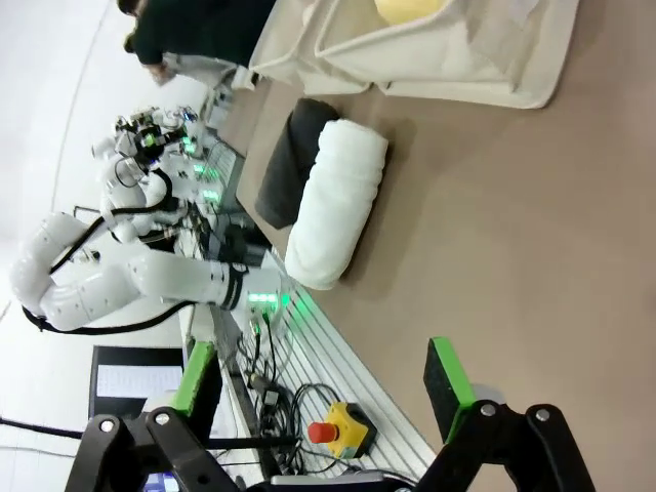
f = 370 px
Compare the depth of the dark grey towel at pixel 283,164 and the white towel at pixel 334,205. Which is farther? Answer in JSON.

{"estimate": "dark grey towel"}

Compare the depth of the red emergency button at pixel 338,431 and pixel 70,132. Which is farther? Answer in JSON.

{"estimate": "pixel 70,132"}

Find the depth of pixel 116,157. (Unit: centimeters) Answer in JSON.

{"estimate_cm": 88.4}

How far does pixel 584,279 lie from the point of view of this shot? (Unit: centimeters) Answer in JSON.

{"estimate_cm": 22.3}

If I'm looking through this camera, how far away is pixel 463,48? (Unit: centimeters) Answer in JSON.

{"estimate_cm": 23.3}

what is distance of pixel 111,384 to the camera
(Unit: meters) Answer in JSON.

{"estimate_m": 1.002}

